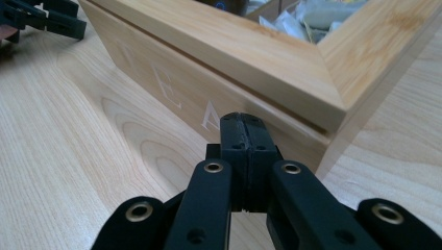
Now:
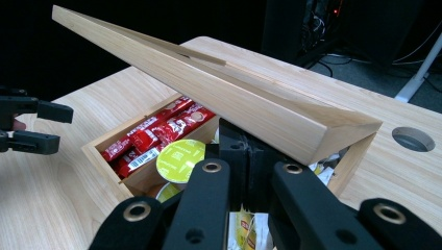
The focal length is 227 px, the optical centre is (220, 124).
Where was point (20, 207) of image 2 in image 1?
[17, 92]
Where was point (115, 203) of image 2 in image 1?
[127, 81]
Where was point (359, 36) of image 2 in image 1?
out of view
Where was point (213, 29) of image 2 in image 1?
out of view
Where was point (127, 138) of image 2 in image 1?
out of view
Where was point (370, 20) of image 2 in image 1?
out of view
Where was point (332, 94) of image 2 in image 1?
out of view
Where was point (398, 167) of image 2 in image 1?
out of view
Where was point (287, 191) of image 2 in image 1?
on the gripper
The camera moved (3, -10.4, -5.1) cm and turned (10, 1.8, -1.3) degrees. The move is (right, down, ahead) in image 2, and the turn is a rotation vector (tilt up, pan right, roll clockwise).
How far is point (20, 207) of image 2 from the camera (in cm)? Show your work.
Match in image 1: (17, 92)
Lens distortion: small
Without the rotation = (17, 92) rotated by (-10, -1.8, 1.3) degrees = (7, 127)
Disparity in y = 127 - 207 = -80 px
Pixels from centre = 127 - 124 = 3 px
Depth = (focal length × move down - pixels from centre × move ahead) / disparity = (227 × (-10.4) - 3 × (-5.1)) / (-80) = (-2360.8 - (-15.3)) / (-80) = -2345.5 / (-80) = 29.3 cm
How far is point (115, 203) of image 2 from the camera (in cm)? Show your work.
Match in image 1: (127, 81)
Lens distortion: small
Without the rotation = (127, 81) rotated by (-10, -1.8, 1.3) degrees = (121, 119)
Disparity in y = 119 - 203 = -84 px
Pixels from centre = 119 - 124 = -5 px
Depth = (focal length × move down - pixels from centre × move ahead) / disparity = (227 × (-10.4) - (-5) × (-5.1)) / (-84) = (-2360.8 - 25.5) / (-84) = -2386.3 / (-84) = 28.4 cm
